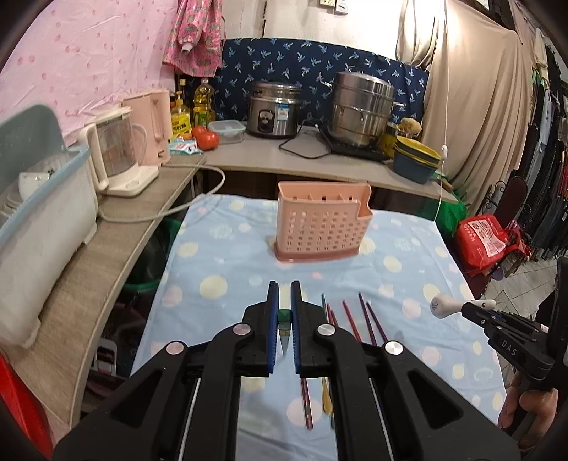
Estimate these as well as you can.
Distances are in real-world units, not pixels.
Operator: What is the direct line distance between pixel (354,122) and pixel (119,214)?
Robot: Approximately 87.1 centimetres.
Operator: What is the direct line distance between pixel (164,336) and pixel (123,175)?
Robot: Approximately 41.7 centimetres.
Operator: What is the direct line distance between pixel (464,163) and pixel (202,356)?
Robot: Approximately 159.6 centimetres.
Operator: Tell me by how much pixel (464,163) is farther from the camera than pixel (354,122).
Robot: Roughly 21.9 centimetres.
Operator: Which one is closer to the lens, pixel (443,271) or pixel (202,356), in this image?
Robot: Pretty sure it's pixel (202,356).
Operator: What's the distance to pixel (119,214) from the camera position?
Robot: 40.1 centimetres.
Operator: Can you tell me whether pixel (123,175) or pixel (164,336) is closer to the camera?
Robot: I'd say pixel (164,336).
